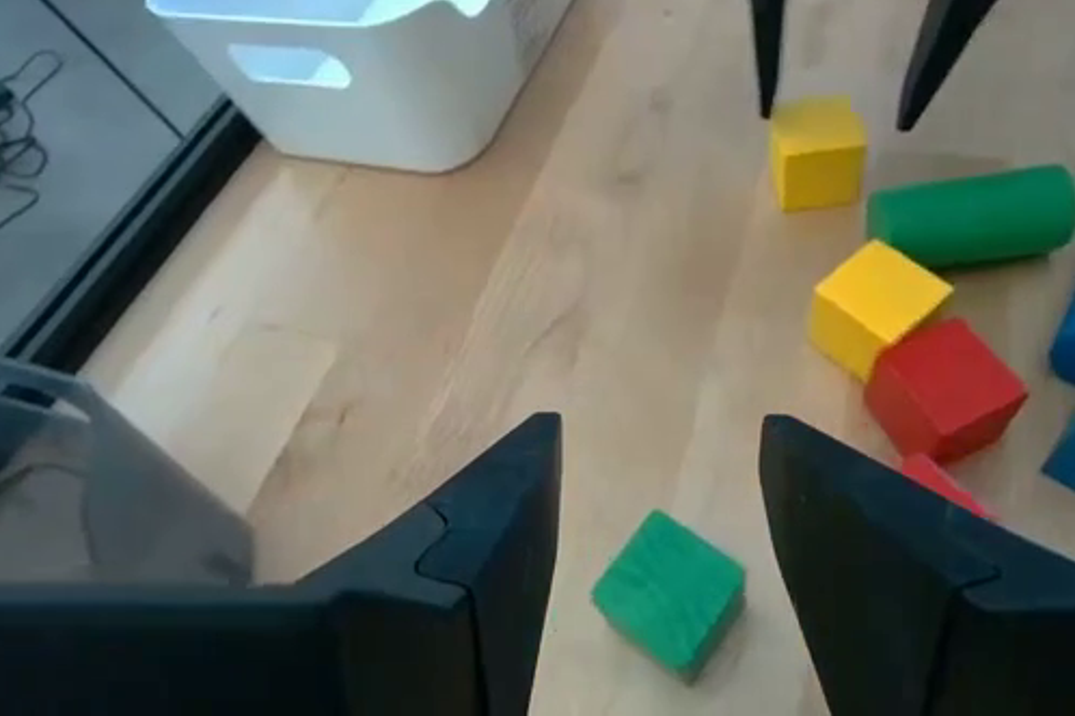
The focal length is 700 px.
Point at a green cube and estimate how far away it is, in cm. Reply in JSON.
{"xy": [668, 587], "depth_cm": 17.5}
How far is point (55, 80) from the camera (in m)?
2.172
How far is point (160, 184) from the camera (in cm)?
32.4
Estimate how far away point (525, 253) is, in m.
0.286
